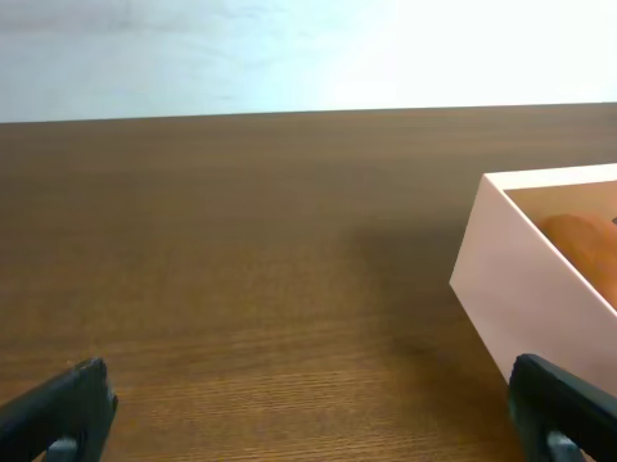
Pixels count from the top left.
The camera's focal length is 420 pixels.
L/R of the brown plush toy @ x=615, y=262 w.r.t. gripper	right
fingertips to the brown plush toy @ x=615, y=262 along approach axis (mm)	133
